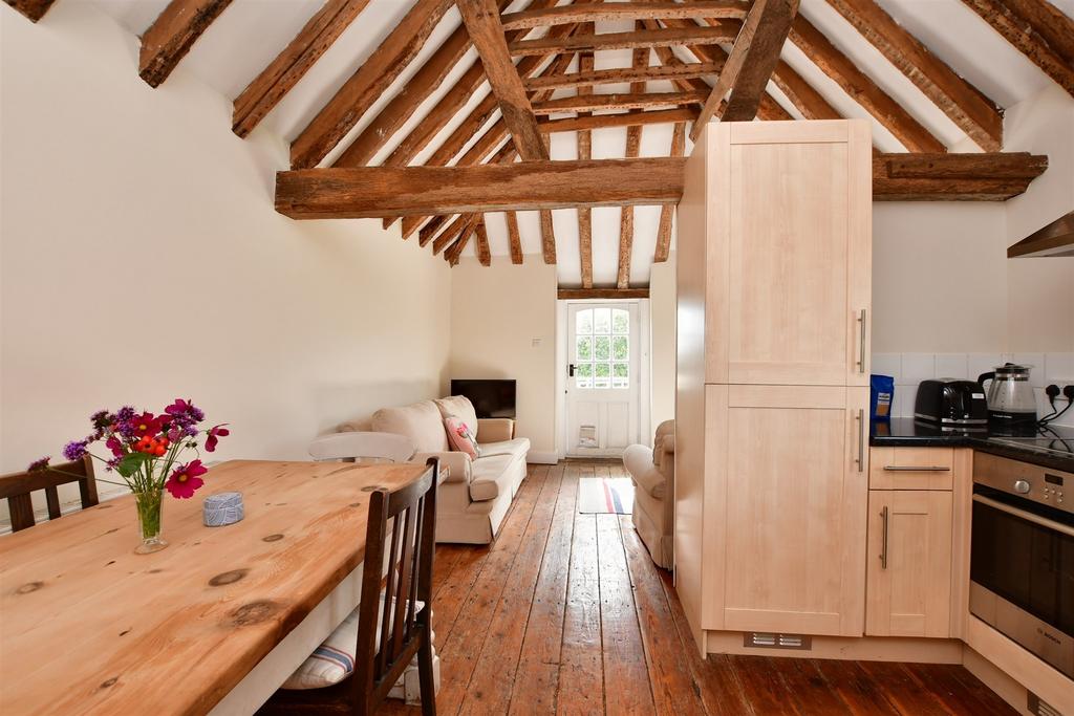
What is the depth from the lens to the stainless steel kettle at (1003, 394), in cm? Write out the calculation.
Edges: (1008, 362), (1008, 425)
Physical span parallel to the image plane ≈ 28.6 cm
Span in the image = 425 - 362 = 63 px
Focal length ≈ 510 px
Distance from the camera = focal length * physical span / span in the image = 510 * 28.6 / 63 = 231.5 cm
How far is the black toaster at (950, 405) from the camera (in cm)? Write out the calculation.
Edges: (914, 402), (987, 403)
Physical span parallel to the image plane ≈ 32.2 cm
Span in the image = sqrt((987 - 914)^2 + (403 - 402)^2) = 73 px
Distance from the camera = focal length * physical span / span in the image = 510 * 32.2 / 73 = 225.0 cm
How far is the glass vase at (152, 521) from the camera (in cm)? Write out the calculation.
Edges: (149, 490), (151, 552)
Physical span parallel to the image plane ≈ 14.0 cm
Span in the image = sqrt((151 - 149)^2 + (552 - 490)^2) = 62 px
Distance from the camera = focal length * physical span / span in the image = 510 * 14.0 / 62 = 115.2 cm
